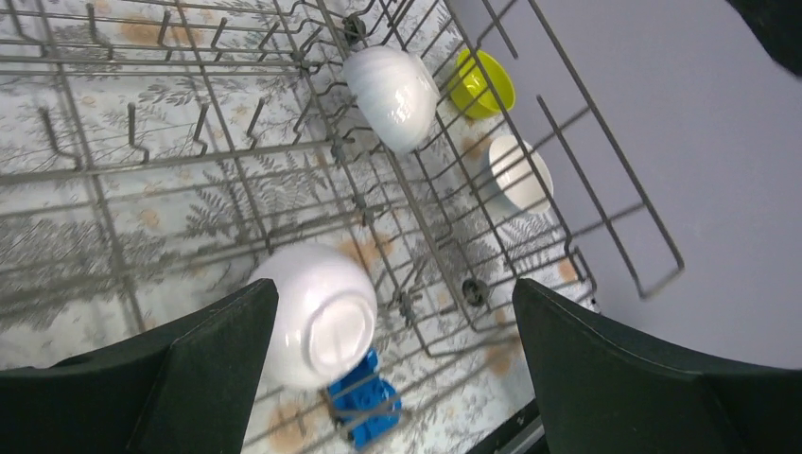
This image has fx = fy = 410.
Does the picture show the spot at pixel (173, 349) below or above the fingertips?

In the picture, the spot at pixel (173, 349) is below the fingertips.

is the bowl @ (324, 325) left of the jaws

yep

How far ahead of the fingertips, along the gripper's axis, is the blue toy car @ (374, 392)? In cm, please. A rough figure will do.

That'd be 4 centimeters.

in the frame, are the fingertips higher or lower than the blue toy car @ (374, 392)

In the frame, the fingertips appear higher than the blue toy car @ (374, 392).

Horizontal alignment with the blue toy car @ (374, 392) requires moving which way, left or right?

Easy: left.

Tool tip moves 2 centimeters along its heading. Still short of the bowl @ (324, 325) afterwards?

yep

